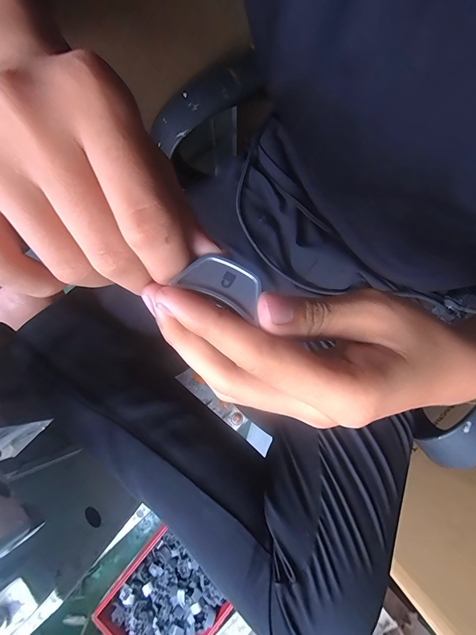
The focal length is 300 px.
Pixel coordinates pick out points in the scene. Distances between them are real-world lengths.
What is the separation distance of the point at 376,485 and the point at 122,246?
1.094ft

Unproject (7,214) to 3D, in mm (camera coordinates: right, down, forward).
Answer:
(-81, -36, 105)

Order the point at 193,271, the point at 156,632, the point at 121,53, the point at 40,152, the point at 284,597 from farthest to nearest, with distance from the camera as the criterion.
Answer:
the point at 156,632
the point at 121,53
the point at 284,597
the point at 193,271
the point at 40,152

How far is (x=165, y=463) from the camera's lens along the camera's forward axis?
0.993 feet

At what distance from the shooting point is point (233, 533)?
287 mm

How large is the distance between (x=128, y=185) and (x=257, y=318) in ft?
0.212

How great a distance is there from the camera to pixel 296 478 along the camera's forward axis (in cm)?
31.9

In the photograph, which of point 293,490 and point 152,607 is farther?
point 152,607

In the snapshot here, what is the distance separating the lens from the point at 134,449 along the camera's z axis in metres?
0.306

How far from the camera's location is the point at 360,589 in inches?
10.50

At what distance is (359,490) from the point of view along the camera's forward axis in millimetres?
296

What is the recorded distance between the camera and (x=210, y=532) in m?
0.285

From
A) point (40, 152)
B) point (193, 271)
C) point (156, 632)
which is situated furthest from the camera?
point (156, 632)

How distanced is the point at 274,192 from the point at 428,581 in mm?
583

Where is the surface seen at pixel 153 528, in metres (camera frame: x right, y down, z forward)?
(-0.242, 0.606, 0.857)

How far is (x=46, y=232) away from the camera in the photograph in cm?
10.7

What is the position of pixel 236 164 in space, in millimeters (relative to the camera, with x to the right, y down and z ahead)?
(-2, -200, 391)

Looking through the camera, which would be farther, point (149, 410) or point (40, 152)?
point (149, 410)

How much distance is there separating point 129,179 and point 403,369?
0.128 m

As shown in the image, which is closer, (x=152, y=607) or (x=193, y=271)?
(x=193, y=271)

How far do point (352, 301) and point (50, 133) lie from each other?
0.128 m

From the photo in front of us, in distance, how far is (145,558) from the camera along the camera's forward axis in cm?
72.5

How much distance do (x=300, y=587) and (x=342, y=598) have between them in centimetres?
3.7
